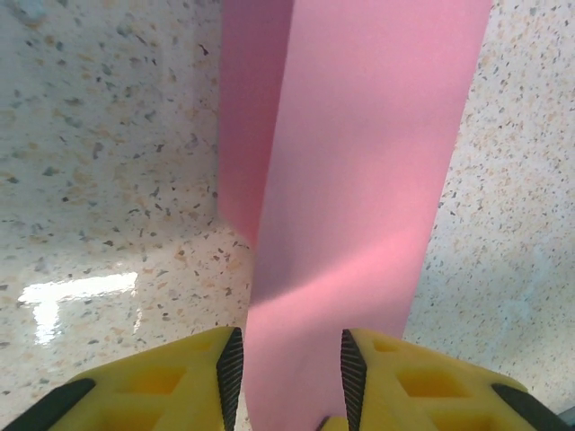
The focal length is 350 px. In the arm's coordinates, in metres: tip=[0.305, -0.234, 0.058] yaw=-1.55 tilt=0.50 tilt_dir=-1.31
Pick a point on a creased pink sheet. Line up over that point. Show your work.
Creased pink sheet: at (362, 126)
Going straight down, the gripper lands at: (234, 266)
Offset right in the picture: about 0.042 m
Offset up in the picture: about 0.052 m
Picture right, in the arm's axes = (cos(yaw), sin(yaw)) = (cos(-1.55), sin(-1.55)) = (0.021, -1.000)
Picture up, in the arm's axes = (-sin(yaw), cos(yaw)) = (1.000, 0.021)
Move = offset right * picture right + offset up * picture up = 0.042 * (0.021, -1.000) + 0.052 * (1.000, 0.021) = (0.053, -0.041) m
Target = tip + move = (0.305, -0.234) + (0.053, -0.041) = (0.358, -0.275) m
Length of the move = sqrt(0.053^2 + (-0.041)^2) = 0.067 m
Lined up before moving (within 0.02 m)? 0.067 >= 0.02, so no
